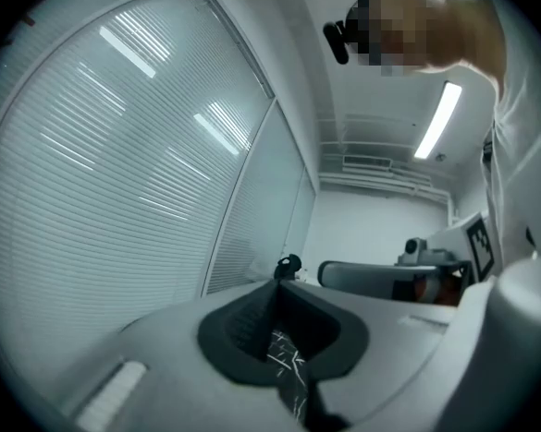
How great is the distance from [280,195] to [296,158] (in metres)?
0.60

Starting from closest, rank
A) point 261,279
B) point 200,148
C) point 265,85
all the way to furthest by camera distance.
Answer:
point 200,148 → point 265,85 → point 261,279

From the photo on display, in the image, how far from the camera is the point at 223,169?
0.78 m

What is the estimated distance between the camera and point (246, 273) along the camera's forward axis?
1.15 metres

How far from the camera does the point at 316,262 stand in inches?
100.51

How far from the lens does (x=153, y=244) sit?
20.05 inches

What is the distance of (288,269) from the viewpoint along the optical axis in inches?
43.11

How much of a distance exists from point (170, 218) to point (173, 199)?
88 millimetres

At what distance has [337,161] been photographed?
2766 millimetres

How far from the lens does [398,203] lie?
7.948 ft

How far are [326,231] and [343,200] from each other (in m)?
0.80

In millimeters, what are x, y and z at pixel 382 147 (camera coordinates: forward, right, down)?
(2112, 2168, -1331)

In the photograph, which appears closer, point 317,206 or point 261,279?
point 261,279

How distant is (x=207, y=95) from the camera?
1.840 ft

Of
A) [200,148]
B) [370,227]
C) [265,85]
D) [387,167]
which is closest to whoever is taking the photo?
[200,148]

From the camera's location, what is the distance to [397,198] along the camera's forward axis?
8.074 feet

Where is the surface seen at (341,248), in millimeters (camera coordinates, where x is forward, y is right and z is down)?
(2519, 1387, 643)

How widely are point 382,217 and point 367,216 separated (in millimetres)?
329

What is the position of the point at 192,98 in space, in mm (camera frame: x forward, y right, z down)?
(503, -377, -575)

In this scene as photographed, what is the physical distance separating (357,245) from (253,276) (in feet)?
7.24

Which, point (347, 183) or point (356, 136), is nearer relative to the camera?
point (356, 136)

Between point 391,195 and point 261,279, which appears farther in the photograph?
point 391,195

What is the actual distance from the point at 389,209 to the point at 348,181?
1.12 meters
